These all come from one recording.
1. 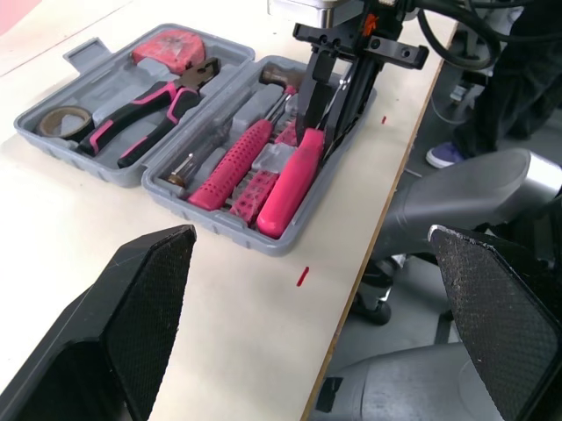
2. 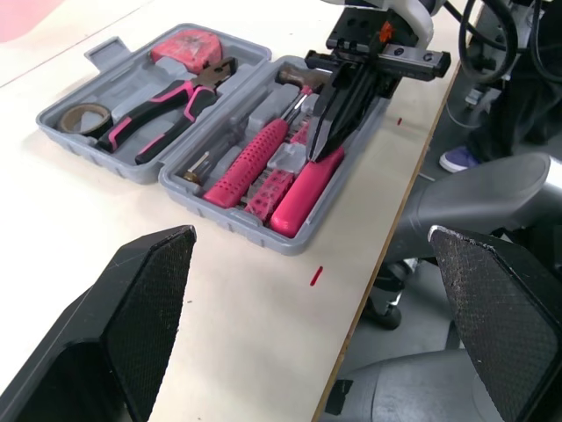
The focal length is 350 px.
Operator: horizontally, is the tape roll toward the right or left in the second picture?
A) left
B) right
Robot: A) left
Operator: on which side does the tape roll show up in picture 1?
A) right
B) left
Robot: B) left
